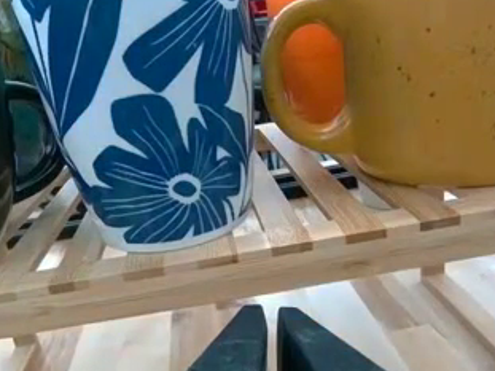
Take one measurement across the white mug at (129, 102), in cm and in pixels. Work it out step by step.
Physical span ≈ 7.8 cm
Opposite edges: (43, 102), (252, 102)
Span in the image = 252 − 43 = 209 px
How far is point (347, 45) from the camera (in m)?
0.201
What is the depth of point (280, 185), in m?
0.266
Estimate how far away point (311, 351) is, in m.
0.081
